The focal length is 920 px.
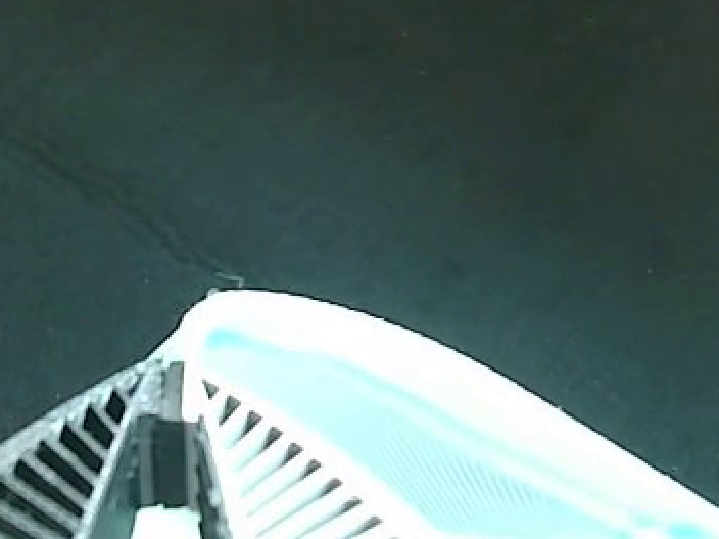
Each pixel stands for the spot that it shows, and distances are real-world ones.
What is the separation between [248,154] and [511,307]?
0.434 feet

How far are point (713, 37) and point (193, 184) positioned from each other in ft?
0.79

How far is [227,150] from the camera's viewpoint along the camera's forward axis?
410mm

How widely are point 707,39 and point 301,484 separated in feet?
1.26

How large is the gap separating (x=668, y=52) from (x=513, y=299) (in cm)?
14.2

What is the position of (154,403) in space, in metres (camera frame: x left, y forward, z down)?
(0.028, 0.125, 0.018)

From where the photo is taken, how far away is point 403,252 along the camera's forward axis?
1.268 feet

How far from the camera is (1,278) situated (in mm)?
382

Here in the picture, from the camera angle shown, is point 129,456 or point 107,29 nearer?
point 129,456

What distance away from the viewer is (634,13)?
1.438 feet

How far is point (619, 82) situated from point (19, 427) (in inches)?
11.59

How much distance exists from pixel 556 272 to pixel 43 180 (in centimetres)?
22.5

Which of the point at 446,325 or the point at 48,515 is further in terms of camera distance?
the point at 446,325

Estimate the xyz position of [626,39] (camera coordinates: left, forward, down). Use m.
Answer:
(-0.119, 0.431, -0.104)

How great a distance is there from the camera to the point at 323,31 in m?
0.44

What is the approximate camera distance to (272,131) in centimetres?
41.4

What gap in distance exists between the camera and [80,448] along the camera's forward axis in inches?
4.45

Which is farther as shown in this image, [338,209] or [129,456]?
[338,209]

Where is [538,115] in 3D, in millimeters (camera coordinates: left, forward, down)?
(-78, 414, -68)

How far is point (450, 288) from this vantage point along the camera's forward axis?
1.243ft

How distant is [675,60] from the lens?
16.77 inches
